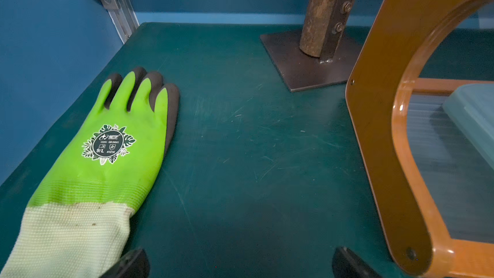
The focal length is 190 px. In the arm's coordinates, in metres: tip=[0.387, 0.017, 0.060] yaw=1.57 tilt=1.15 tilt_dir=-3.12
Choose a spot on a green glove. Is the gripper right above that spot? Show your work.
Green glove: at (110, 148)
Where the gripper would land: (244, 265)
Offset right in the picture ≈ -0.128 m
Offset up in the picture ≈ 0.088 m
Picture right, in the arm's axes = (cos(yaw), sin(yaw)) = (cos(1.57), sin(1.57)) = (0.001, 1.000)
Picture up, in the arm's axes = (-sin(yaw), cos(yaw)) = (-1.000, 0.001)
Move = offset right × picture right + offset up × picture up = -0.128 × (0.001, 1.000) + 0.088 × (-1.000, 0.001) = (-0.088, -0.128) m
New position = tip + move = (0.387, 0.017) + (-0.088, -0.128) = (0.299, -0.111) m
Distance to move = √((-0.088)² + (-0.128)²) = 0.155 m
Lined up (within 0.02 m)? 0.155 ≥ 0.02, so no
